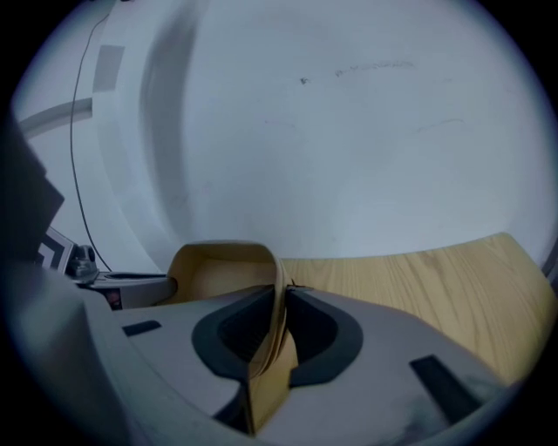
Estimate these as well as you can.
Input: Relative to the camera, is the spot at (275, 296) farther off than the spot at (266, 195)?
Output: No
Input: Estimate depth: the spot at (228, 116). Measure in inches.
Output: ~5.7 in
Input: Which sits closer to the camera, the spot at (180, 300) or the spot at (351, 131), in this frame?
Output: The spot at (351, 131)
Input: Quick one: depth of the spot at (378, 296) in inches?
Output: ~4.9 in
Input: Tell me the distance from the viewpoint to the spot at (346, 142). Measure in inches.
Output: ~4.8 in
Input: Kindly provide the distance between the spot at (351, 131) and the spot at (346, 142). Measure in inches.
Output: ~0.5 in
